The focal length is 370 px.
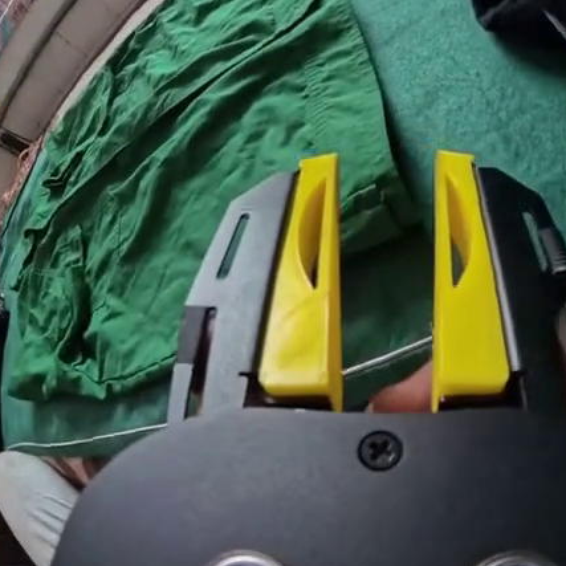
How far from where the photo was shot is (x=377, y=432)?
0.056 m

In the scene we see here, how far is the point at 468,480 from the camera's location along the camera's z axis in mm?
47

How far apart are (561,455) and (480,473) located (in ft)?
0.042

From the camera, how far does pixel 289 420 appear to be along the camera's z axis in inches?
2.35

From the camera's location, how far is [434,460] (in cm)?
5.0

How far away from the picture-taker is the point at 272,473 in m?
0.056

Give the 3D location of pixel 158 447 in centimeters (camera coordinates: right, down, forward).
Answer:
(-2.2, 2.8, 6.2)

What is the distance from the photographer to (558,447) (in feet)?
0.147

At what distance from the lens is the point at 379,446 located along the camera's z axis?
56mm

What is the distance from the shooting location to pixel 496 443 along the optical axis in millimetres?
49

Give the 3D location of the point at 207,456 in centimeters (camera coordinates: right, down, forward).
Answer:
(-1.3, 2.8, 6.0)

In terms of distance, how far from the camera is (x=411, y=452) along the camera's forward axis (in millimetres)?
52

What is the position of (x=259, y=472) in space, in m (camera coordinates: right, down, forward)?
(-0.005, 0.029, 0.056)
